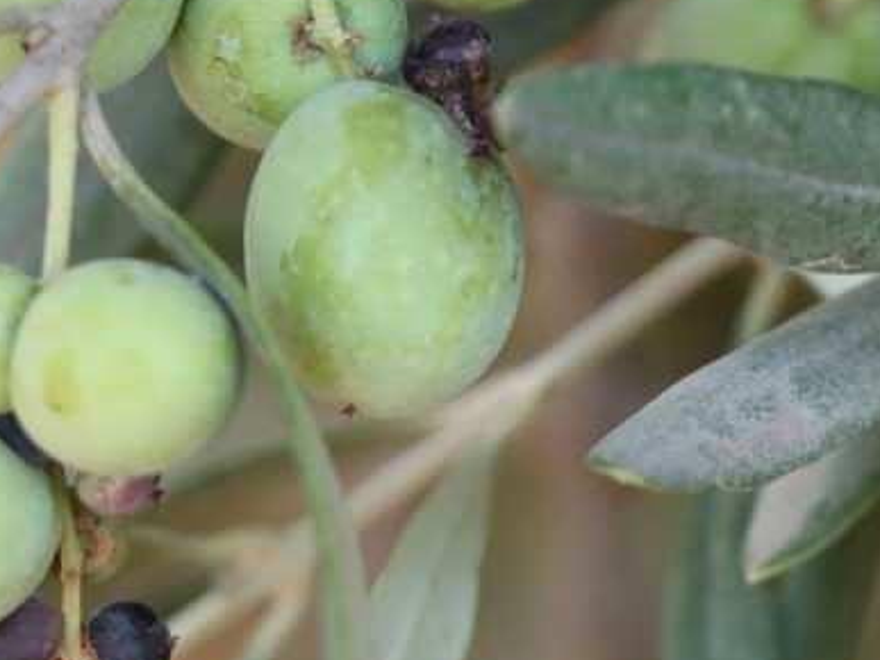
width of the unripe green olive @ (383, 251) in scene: 1.6 centimeters
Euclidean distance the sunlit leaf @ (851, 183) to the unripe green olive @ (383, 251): 3.0 centimeters
